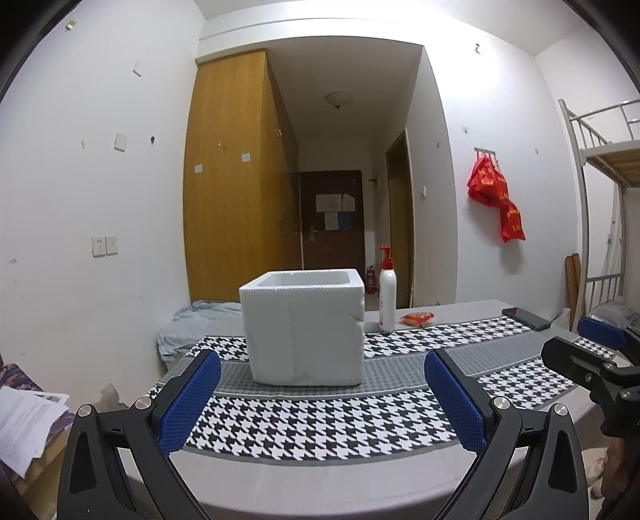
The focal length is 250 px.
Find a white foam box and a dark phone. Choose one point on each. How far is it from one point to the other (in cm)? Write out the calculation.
White foam box: pixel (303, 320), depth ≈ 34.5 cm
Dark phone: pixel (521, 318), depth ≈ 50.5 cm
Offset across the image ≈ 57.3 cm
Depth offset = 50.5 - 34.5 = 16.0 cm
Distance = √(offset across the image² + depth offset²) = √(57.3² + 16.0²) = 59.5 cm
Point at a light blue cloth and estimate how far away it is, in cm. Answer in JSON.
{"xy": [196, 320], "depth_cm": 137.0}
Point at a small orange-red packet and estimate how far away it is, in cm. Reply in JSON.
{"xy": [416, 318], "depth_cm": 58.8}
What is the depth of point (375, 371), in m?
0.401
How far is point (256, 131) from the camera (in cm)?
142.6
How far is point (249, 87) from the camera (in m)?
1.358
